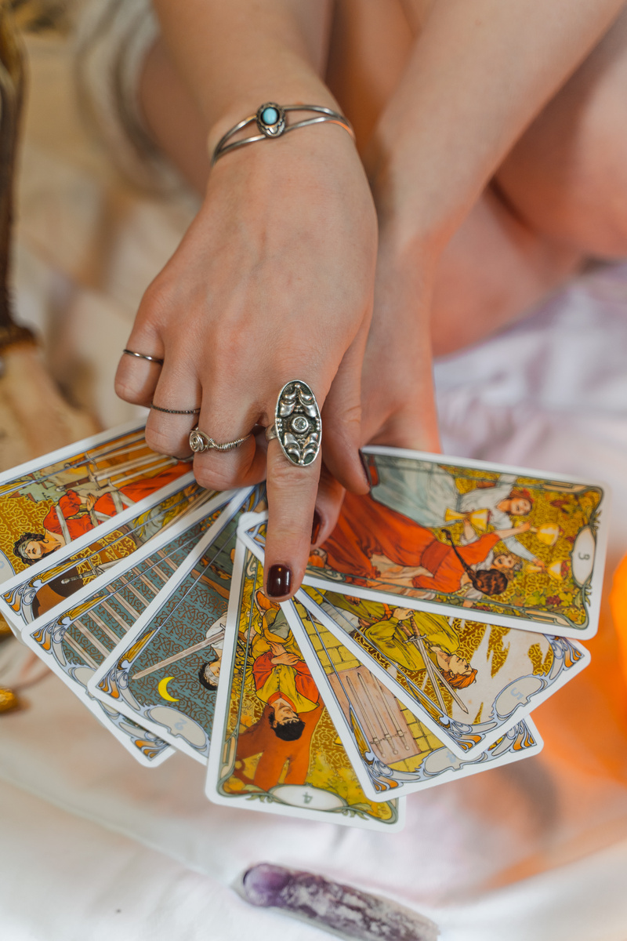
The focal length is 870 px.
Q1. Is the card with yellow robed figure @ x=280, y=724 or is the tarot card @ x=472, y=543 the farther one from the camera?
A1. tarot card

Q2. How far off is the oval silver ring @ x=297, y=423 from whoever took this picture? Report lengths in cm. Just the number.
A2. 29.1

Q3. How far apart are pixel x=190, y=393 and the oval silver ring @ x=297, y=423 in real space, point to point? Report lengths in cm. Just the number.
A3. 4.6

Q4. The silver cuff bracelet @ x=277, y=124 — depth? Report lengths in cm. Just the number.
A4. 33.1

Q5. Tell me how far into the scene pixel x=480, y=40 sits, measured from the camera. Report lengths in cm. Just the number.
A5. 35.2

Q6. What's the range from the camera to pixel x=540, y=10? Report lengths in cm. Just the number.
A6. 34.5

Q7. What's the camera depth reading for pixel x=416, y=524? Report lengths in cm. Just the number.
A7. 35.9

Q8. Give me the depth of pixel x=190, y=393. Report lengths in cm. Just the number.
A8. 31.3

